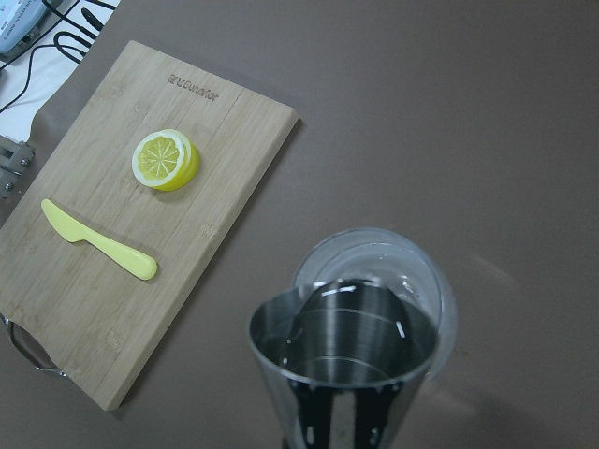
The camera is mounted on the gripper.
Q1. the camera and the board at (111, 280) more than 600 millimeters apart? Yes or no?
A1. no

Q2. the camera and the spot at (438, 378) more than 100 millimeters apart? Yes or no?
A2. yes

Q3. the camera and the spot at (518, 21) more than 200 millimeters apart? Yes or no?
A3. yes

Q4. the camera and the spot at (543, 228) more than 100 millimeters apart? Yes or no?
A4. yes

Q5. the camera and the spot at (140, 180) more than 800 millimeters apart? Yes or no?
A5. no

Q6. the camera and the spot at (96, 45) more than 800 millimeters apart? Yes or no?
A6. no

